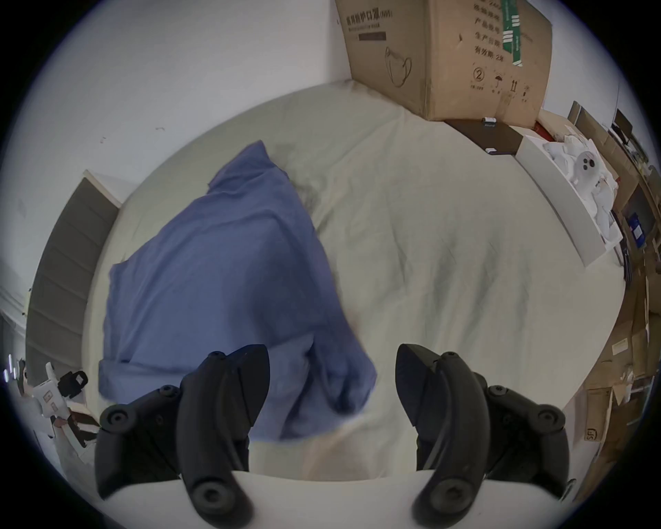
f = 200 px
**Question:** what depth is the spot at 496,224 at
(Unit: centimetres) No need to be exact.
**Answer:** Approx. 21 centimetres.

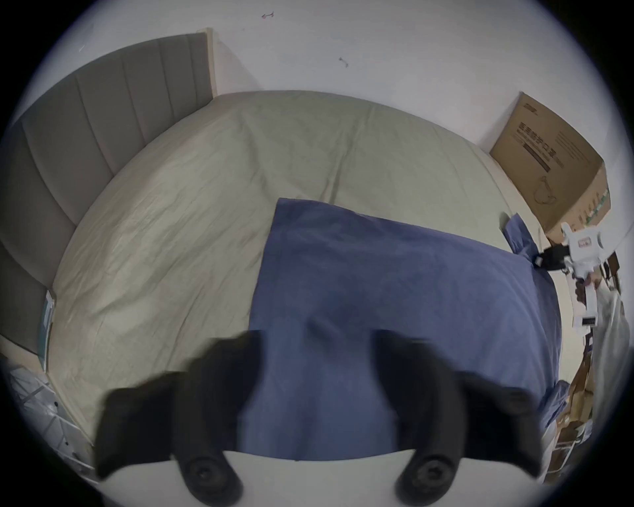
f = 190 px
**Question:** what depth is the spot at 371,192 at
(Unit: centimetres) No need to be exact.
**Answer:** Approx. 26 centimetres.

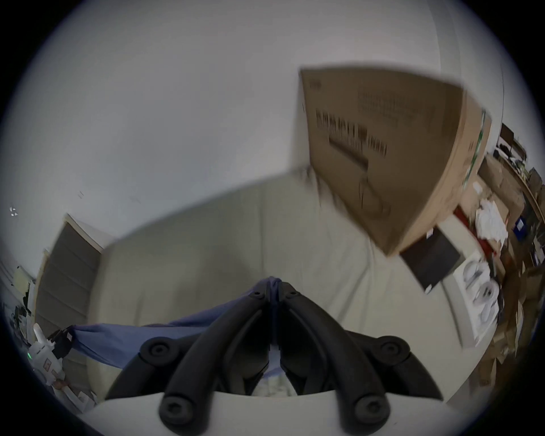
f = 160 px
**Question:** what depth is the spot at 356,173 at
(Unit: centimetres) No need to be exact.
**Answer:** Approx. 45 centimetres.

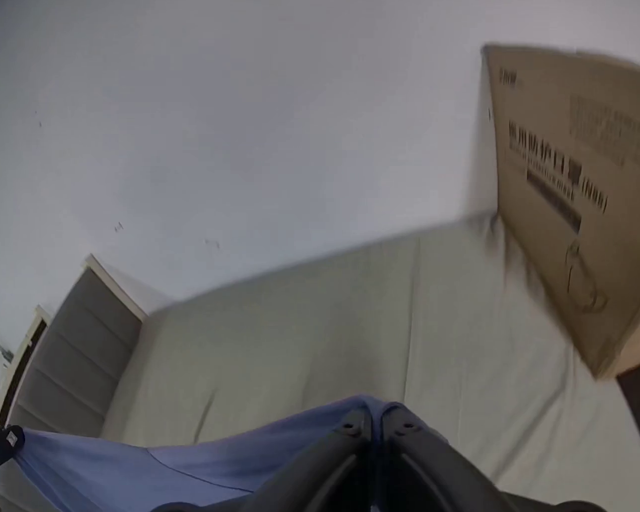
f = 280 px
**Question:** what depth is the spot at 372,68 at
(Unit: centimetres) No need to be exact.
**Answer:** Approx. 59 centimetres.

